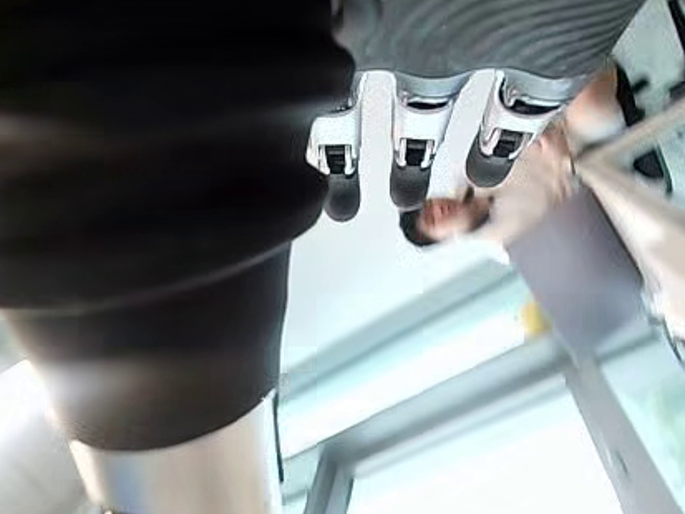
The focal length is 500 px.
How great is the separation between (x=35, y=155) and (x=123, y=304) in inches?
0.70

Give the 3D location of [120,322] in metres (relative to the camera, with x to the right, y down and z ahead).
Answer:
(-0.027, 0.008, 0.058)

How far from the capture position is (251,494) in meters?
0.107

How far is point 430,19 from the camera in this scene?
0.235 ft

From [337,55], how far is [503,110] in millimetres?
69

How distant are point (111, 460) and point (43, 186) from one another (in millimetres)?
67

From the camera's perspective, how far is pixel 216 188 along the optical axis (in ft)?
0.182

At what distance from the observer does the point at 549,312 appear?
4.220 ft

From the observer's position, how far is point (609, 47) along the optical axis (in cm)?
8.8

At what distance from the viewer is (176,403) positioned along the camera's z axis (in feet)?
0.301

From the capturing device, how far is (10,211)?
0.049m

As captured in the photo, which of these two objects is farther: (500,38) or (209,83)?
(500,38)

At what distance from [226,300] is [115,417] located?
4.8 cm

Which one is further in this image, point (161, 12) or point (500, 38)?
point (500, 38)

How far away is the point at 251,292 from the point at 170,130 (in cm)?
2.2

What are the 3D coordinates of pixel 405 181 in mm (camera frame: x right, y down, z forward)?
(25, -29, 203)

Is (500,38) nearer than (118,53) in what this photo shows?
No

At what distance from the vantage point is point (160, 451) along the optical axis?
95 millimetres

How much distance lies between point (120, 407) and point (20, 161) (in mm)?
58

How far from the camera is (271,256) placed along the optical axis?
0.064 m

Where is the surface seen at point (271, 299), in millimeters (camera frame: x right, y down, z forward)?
(-10, 6, 67)
